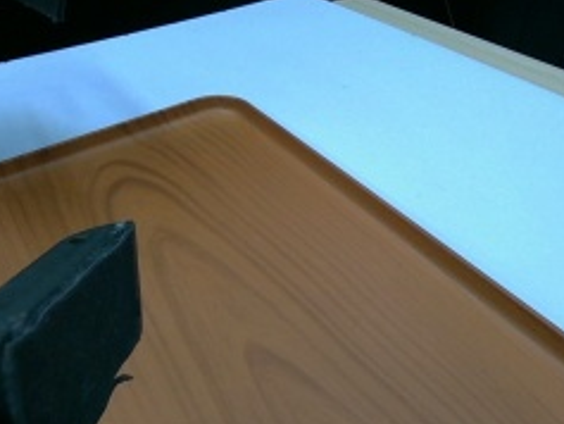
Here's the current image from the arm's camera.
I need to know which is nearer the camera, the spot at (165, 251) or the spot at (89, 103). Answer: the spot at (165, 251)
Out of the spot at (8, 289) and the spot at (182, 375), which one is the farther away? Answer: the spot at (182, 375)
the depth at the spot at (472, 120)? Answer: about 16.2 inches
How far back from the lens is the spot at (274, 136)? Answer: about 15.6 inches
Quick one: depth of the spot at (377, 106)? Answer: about 17.3 inches
